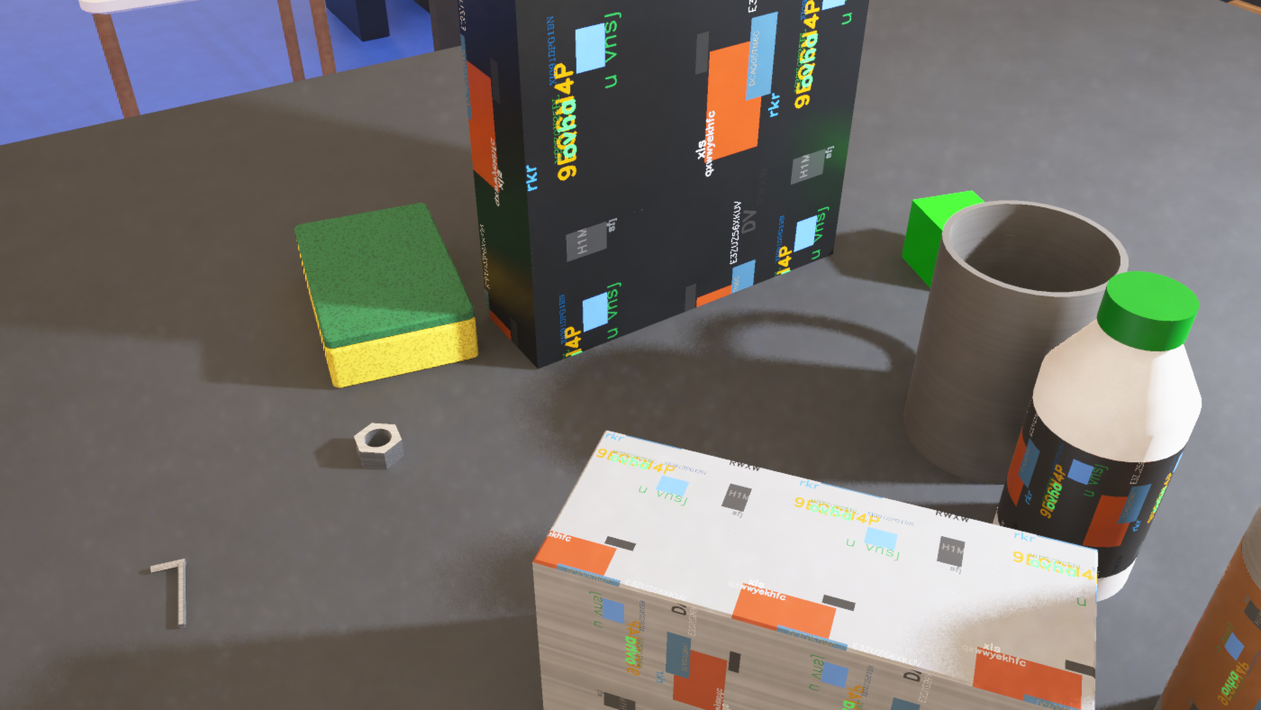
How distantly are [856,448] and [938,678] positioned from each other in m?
0.216

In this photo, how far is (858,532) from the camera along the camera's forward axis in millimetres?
333

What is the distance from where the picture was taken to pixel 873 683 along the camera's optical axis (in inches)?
11.94

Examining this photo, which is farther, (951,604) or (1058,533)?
(1058,533)

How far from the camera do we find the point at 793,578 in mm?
318

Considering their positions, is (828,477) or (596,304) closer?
(828,477)

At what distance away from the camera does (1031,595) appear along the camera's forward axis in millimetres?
314

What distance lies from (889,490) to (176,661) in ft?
0.989

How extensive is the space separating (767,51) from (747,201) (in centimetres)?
8.1

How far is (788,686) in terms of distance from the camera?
1.039ft

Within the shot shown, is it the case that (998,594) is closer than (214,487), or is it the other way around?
(998,594)

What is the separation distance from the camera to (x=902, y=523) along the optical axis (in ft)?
1.100

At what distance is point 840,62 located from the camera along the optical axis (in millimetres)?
552

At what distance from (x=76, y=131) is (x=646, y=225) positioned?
458mm

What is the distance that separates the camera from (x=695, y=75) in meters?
0.503

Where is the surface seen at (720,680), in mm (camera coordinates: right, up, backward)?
(27, -98, -326)

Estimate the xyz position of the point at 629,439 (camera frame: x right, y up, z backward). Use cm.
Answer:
(0.0, -2.8, -36.5)
